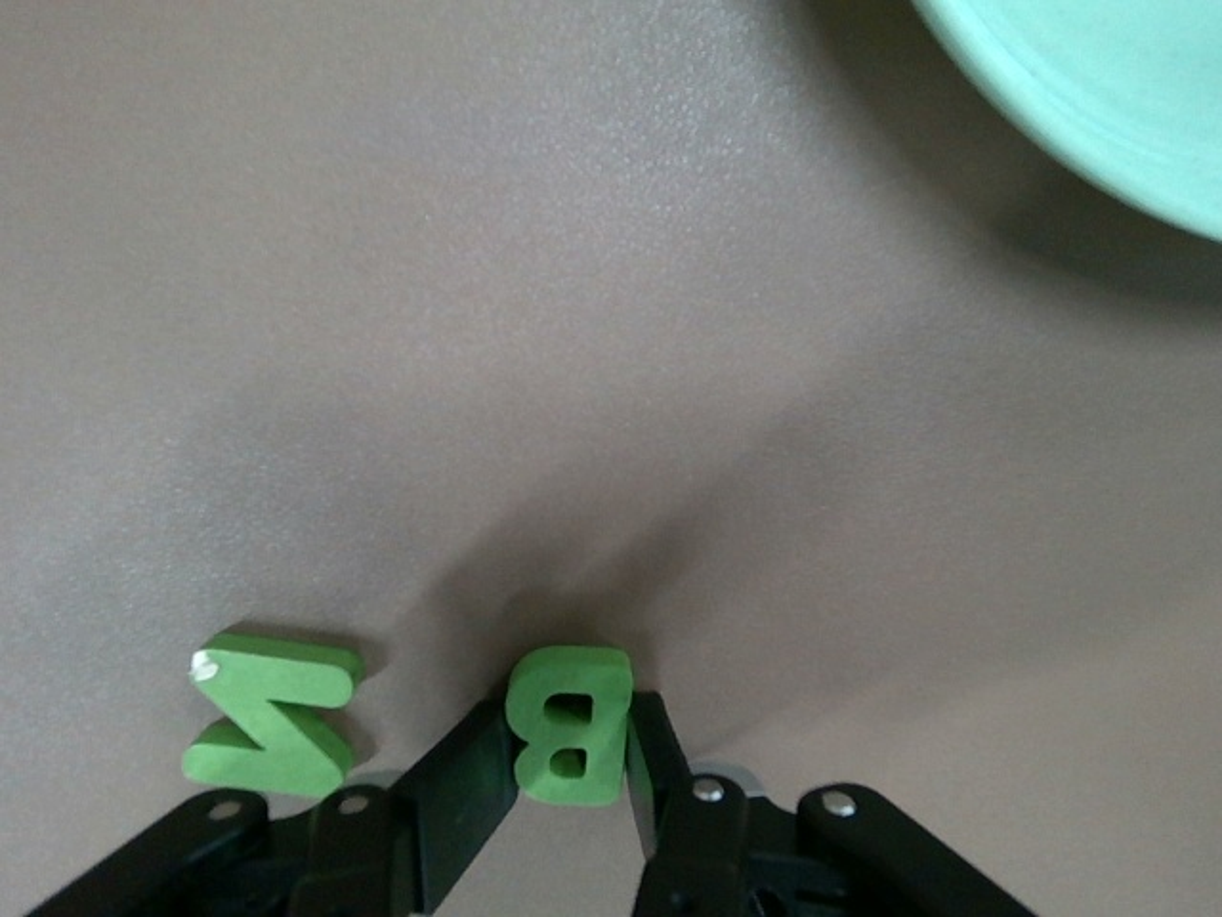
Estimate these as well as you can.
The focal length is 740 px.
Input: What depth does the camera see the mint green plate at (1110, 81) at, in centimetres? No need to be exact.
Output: 12 centimetres
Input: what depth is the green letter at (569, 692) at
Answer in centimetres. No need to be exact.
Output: 15 centimetres
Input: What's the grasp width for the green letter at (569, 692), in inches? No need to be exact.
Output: 1 inch
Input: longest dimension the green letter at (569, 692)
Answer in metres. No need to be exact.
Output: 0.03 metres
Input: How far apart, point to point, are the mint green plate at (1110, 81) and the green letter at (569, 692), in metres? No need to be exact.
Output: 0.15 metres
